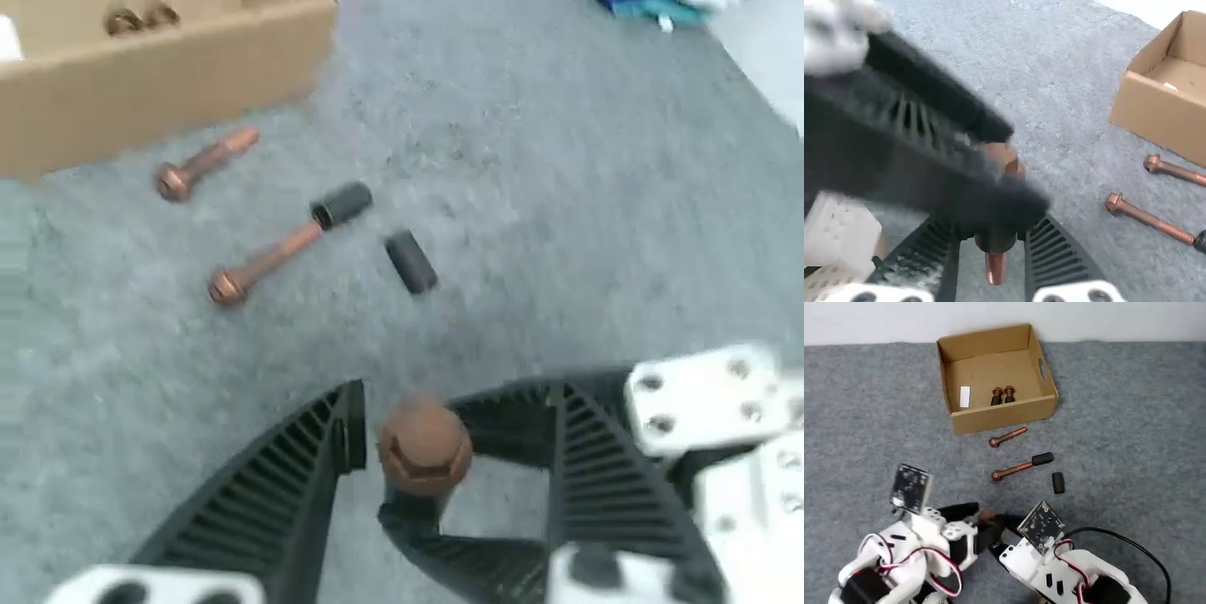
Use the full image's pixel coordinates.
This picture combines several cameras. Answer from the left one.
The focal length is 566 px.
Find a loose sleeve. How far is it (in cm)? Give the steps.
Location: (411, 264)
Endpoints: (393, 234), (427, 291)
Size in the image = sqrt((427 - 393)^2 + (291 - 234)^2) = 66 px
True size: about 3.9 cm
Distance from the camera = focal length * true size / size in the image = 566 * 3.9 / 66 = 33.4 cm
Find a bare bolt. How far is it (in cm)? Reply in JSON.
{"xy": [208, 162], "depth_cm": 31.3}
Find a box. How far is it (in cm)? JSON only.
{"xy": [165, 88], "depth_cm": 28.2}
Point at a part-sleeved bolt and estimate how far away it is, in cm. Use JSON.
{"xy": [270, 258], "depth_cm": 30.1}
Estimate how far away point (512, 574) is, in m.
0.132
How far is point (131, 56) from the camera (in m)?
0.255
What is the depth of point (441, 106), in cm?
41.8
